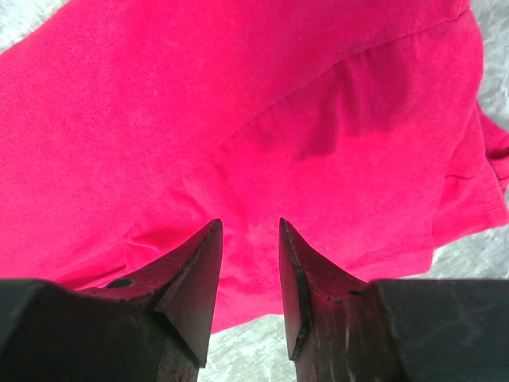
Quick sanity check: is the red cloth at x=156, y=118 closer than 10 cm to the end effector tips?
yes
